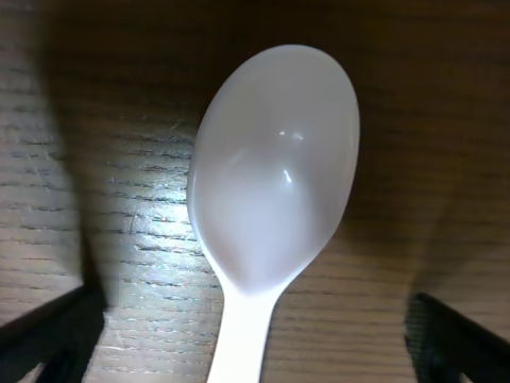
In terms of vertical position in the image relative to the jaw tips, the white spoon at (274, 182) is further up.
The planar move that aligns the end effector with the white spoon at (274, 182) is 0.5 centimetres to the right and 4.3 centimetres up.
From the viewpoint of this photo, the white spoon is 7.0 centimetres away.
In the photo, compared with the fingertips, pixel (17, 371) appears lower.
